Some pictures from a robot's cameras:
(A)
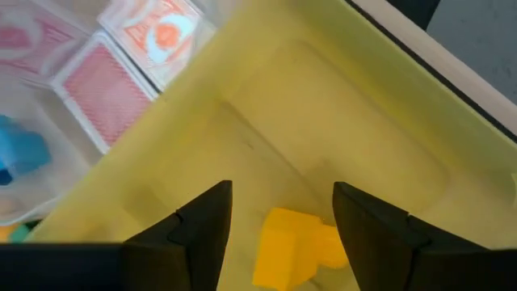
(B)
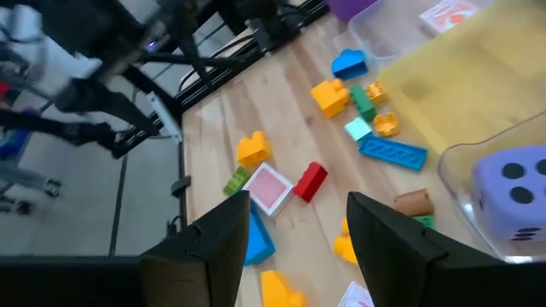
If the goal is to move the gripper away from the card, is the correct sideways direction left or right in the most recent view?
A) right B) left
B)
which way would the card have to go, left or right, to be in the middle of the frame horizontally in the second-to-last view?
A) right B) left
A)
